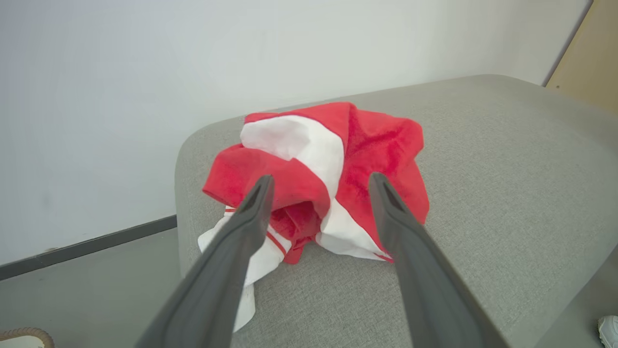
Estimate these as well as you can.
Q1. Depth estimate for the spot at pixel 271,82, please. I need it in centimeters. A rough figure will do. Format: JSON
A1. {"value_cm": 54}

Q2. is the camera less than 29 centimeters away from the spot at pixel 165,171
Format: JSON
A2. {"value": false}

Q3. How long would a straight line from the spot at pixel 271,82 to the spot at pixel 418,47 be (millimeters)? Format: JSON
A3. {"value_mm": 407}

